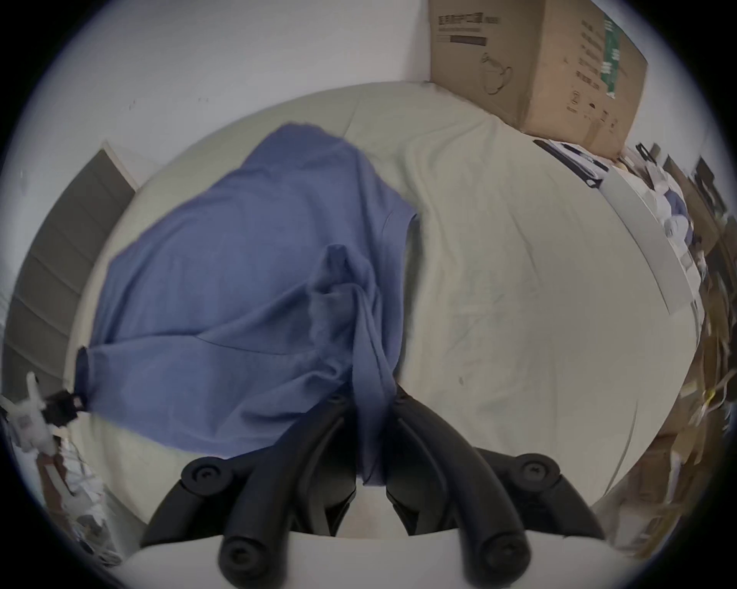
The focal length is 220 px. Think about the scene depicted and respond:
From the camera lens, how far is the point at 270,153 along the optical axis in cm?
29.0

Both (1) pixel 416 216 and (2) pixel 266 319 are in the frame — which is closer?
(2) pixel 266 319

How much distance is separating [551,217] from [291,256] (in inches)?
11.72

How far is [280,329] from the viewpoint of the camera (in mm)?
164

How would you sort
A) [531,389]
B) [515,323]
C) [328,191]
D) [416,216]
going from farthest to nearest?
[328,191] → [416,216] → [515,323] → [531,389]

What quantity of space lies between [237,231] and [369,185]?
0.164m

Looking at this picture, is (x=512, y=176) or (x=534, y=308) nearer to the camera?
(x=534, y=308)

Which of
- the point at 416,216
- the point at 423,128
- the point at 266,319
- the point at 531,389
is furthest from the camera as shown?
the point at 423,128

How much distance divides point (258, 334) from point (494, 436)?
195mm

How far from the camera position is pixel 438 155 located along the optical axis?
0.248m

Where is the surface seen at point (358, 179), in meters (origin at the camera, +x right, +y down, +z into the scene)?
(-0.010, -0.126, 0.217)

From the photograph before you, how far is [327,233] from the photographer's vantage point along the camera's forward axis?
0.624 ft

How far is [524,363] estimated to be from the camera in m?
0.131

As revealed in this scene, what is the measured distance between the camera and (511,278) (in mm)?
161

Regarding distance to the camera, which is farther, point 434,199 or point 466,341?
point 434,199

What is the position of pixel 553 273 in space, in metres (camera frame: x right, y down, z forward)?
(0.178, -0.021, 0.159)

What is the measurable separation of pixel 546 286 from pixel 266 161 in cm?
40.6

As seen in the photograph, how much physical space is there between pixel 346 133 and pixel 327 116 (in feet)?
0.476

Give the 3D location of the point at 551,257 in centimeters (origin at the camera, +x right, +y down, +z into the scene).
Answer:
(18.5, -3.8, 16.7)

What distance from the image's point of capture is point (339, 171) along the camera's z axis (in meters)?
0.232

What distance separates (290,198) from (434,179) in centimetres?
16.9

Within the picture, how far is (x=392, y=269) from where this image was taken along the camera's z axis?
0.514 feet

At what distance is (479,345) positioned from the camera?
5.56 inches
